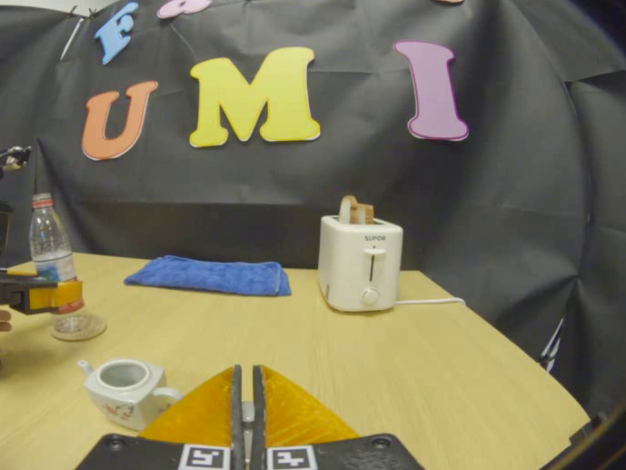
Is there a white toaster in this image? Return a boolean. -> True
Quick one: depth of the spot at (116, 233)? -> Close to 74.7 centimetres.
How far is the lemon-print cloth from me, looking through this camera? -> I can't tell, because I don't see any lemon-print cloth.
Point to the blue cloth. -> (212, 276)
